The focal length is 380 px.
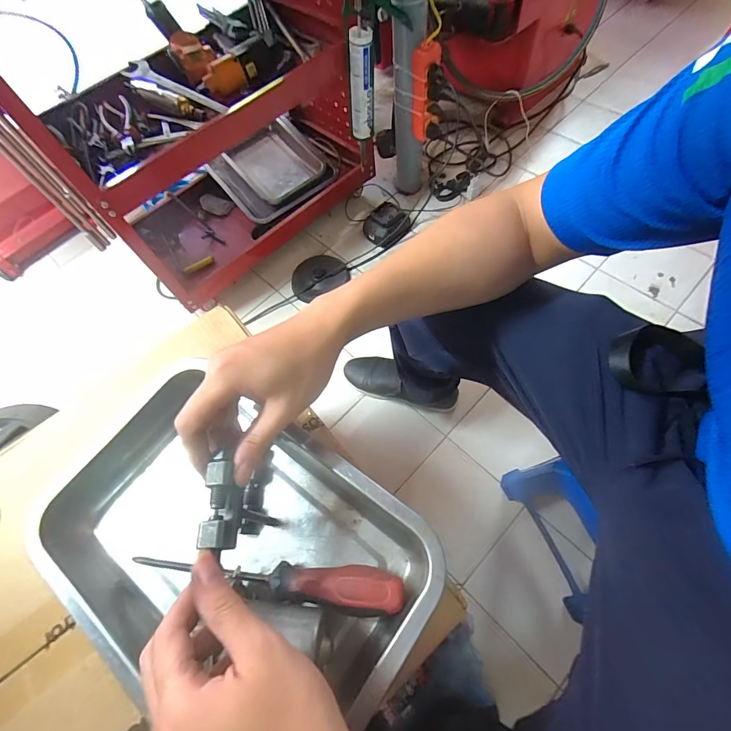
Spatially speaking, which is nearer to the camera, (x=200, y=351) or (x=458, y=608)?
(x=458, y=608)

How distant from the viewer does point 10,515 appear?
36.3 cm

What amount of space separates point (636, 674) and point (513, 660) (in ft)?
1.452

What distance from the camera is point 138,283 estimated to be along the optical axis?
1.013 m

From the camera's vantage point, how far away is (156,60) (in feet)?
2.522

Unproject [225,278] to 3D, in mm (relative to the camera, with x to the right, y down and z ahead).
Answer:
(-364, -226, 977)

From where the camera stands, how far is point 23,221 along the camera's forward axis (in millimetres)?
1076

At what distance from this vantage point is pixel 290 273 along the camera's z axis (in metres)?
1.075

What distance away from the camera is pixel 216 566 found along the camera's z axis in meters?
0.221

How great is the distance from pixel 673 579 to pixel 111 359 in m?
1.239

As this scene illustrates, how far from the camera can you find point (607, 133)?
27.1cm

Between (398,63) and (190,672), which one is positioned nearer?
(190,672)

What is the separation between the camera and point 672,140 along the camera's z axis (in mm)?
228

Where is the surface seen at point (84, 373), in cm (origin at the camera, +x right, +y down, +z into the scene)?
(-78.9, 2.3, 105.6)

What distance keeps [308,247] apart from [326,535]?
35.19 inches

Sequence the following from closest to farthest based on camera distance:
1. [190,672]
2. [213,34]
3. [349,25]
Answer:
1. [190,672]
2. [349,25]
3. [213,34]

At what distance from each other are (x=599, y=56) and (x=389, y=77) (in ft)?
2.179

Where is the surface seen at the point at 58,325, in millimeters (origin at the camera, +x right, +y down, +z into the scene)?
(-872, -115, 1070)

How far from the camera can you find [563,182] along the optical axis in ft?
1.006

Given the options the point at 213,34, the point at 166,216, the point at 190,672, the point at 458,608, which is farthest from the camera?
the point at 166,216

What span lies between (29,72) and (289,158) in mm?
846

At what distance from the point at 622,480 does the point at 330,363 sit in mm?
297

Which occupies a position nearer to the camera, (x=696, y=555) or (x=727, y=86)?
(x=727, y=86)
